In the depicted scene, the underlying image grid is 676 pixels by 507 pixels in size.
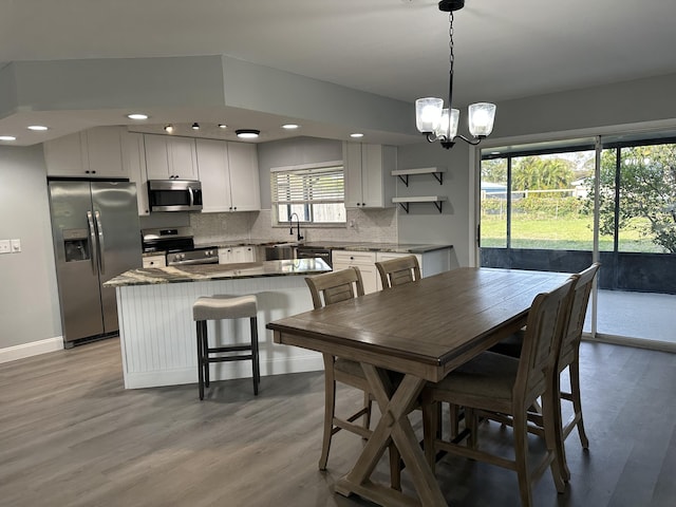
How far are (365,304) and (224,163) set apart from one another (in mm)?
4657

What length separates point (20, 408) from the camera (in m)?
3.36

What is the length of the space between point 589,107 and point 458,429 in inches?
131

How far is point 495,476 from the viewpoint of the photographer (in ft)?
7.61

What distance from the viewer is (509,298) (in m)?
2.56

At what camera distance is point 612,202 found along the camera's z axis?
14.7 ft

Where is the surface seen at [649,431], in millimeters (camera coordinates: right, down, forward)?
(1819, 1041, 2725)

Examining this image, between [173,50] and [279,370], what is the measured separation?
98.3 inches

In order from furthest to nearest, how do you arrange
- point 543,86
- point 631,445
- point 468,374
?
point 543,86 > point 631,445 > point 468,374

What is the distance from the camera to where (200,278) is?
352 cm

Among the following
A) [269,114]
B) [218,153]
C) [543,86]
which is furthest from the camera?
[218,153]

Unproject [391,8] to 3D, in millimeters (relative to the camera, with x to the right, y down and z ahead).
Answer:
(284, -1301, 2479)

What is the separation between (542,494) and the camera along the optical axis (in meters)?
2.18

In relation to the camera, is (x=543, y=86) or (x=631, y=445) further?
(x=543, y=86)

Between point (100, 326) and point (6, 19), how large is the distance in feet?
11.1

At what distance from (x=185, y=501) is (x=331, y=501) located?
0.69 metres

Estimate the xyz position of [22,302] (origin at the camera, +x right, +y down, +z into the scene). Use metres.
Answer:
(-3.09, 0.48, 4.57)

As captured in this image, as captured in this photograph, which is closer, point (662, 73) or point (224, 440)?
point (224, 440)

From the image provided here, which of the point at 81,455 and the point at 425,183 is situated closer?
the point at 81,455

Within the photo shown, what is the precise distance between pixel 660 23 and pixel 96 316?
5388 mm

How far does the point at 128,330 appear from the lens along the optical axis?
3611 mm

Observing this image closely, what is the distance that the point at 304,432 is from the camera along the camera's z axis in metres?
2.84

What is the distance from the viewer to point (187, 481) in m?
2.38
